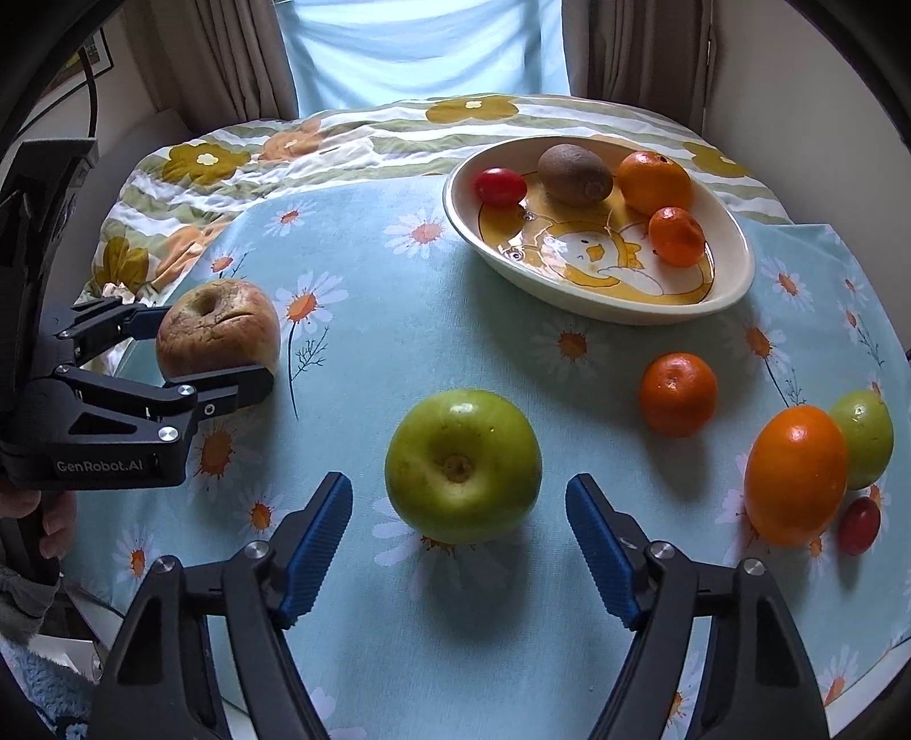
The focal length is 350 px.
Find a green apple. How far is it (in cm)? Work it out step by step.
Pixel: (463, 458)
Opposite edges: (385, 466), (541, 466)
Apparent span = 541 - 385 = 156 px
Real span ≈ 4.7 cm
Distance from the camera = focal length * real span / apparent span = 350 * 4.7 / 156 = 10.5 cm
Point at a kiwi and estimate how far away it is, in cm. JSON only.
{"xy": [574, 176], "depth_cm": 18.4}
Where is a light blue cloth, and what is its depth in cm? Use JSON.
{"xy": [419, 638], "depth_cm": 11.0}
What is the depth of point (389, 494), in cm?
10.4
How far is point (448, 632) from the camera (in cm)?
11.0
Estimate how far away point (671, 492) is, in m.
0.12
